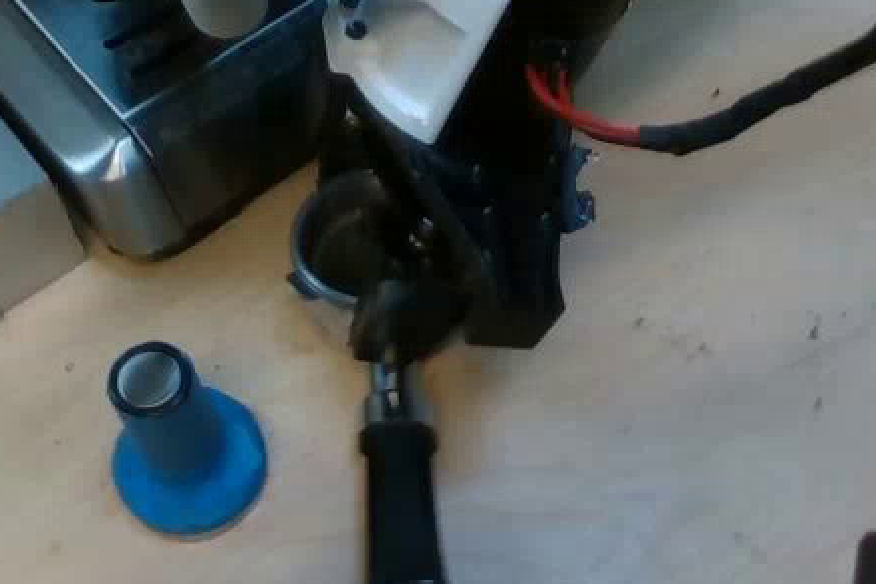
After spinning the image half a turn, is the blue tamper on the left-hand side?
no

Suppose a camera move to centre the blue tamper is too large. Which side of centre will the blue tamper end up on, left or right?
right

